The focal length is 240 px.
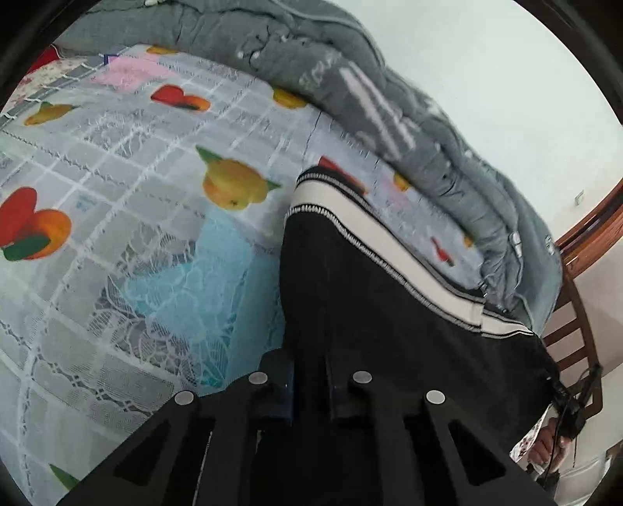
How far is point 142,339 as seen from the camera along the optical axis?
0.09 metres

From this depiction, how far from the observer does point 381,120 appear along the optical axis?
1.000 ft

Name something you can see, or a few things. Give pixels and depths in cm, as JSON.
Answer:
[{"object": "bed", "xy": [116, 241], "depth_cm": 9.8}, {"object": "rumpled grey quilt", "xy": [390, 105], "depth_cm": 30.3}]

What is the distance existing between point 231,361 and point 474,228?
55.6 cm

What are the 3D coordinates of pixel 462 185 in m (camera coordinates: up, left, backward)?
(0.166, -0.302, -0.377)

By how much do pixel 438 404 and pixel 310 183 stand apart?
161mm

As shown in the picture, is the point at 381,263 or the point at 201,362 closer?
the point at 201,362

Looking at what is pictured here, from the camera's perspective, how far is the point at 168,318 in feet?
0.32

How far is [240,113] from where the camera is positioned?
24.6cm

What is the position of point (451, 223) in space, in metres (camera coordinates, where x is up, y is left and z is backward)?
(0.103, -0.319, -0.459)

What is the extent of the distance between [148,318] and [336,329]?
0.10 meters

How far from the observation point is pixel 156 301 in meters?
0.10

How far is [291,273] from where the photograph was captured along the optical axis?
13.2cm

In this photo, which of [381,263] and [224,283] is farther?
[381,263]

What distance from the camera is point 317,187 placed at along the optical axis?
170 mm

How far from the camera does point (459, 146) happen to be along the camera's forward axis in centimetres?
35.0

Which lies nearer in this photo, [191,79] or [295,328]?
[295,328]

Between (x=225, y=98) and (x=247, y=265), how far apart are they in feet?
0.83
